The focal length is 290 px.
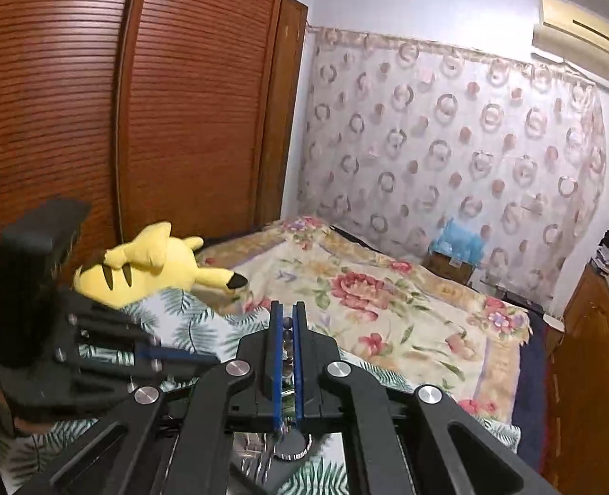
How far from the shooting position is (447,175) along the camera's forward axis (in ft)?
5.785

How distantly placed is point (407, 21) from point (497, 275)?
1900mm

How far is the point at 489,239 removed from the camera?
169.8 centimetres

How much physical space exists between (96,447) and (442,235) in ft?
6.854

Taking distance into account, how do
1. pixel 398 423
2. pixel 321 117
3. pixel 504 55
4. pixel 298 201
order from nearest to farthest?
1. pixel 398 423
2. pixel 504 55
3. pixel 321 117
4. pixel 298 201

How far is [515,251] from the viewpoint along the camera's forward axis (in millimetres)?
1580

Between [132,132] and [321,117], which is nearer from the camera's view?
[132,132]

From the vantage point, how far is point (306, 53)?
2.020m

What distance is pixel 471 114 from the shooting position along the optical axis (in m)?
1.538

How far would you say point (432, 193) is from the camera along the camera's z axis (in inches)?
73.17

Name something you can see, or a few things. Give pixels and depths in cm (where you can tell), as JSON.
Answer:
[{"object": "box", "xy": [289, 460], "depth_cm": 28.7}, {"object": "beaded necklace", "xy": [286, 349]}]

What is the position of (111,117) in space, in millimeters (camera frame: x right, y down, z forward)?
(-647, -440, 758)

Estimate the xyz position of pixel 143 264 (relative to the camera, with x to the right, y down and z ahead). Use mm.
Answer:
(-453, 51, 732)

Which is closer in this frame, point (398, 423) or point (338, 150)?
point (398, 423)

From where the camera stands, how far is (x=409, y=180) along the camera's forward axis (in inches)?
75.84

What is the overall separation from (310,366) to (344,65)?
7.618 feet

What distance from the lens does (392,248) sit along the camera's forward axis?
7.025ft

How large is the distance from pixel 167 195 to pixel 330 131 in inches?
59.17
